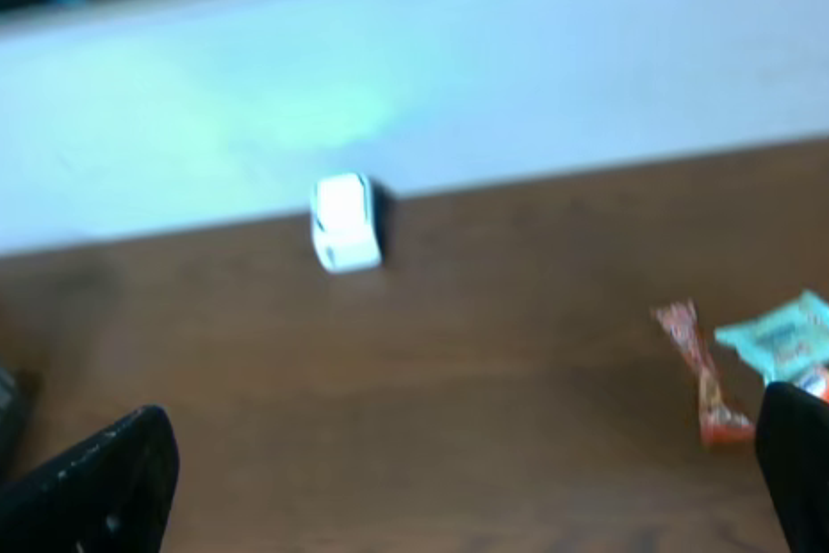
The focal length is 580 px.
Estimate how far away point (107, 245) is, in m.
1.022
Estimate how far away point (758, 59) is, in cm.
77.6
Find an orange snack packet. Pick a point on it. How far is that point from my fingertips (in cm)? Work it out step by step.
Where the fingertips would meet: pixel (450, 442), depth ≈ 9.5 cm
Orange snack packet: pixel (724, 425), depth ≈ 59.1 cm
Ahead = object depth - fingertip depth = 59.1 - 9.5 = 49.6 cm
Right of the fingertips ≈ 28.2 cm
Down from the fingertips ≈ 16.7 cm
Distance = √(ahead² + right² + down²) = √(49.6² + 28.2² + 16.7²) = 59.4 cm
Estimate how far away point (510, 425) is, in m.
0.641
